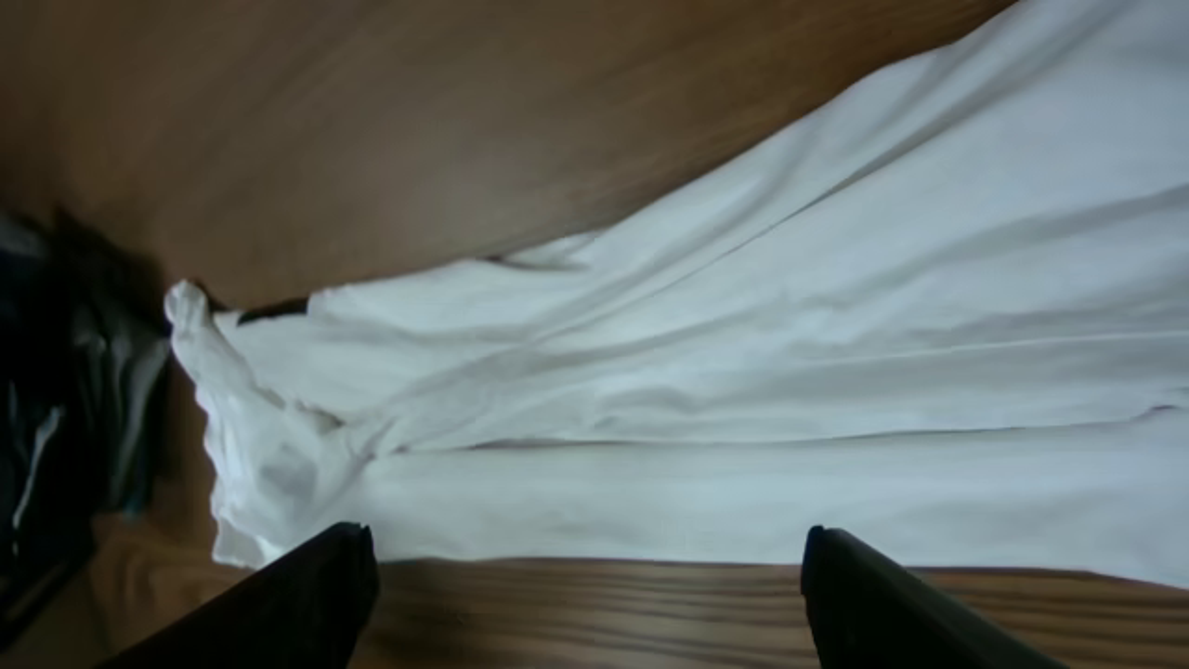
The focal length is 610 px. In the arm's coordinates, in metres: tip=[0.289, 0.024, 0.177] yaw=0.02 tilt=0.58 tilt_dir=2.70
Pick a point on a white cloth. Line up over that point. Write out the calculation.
White cloth: at (901, 290)
Where the gripper would land: (815, 347)
Gap right in the picture ≈ 0.031 m
Gap up in the picture ≈ 0.026 m
Picture right, in the arm's axes = (cos(yaw), sin(yaw)) = (cos(0.02), sin(0.02)) = (1.000, 0.020)
Picture up, in the arm's axes = (-sin(yaw), cos(yaw)) = (-0.020, 1.000)
Move = gap right × picture right + gap up × picture up = 0.031 × (1.000, 0.020) + 0.026 × (-0.020, 1.000) = (0.030, 0.027) m
Target = tip + move = (0.289, 0.024) + (0.030, 0.027) = (0.319, 0.051) m
Length of the move = √(0.030² + 0.027²) = 0.040 m
Lined up already (within 0.02 m)? 0.040 ≥ 0.02, so no
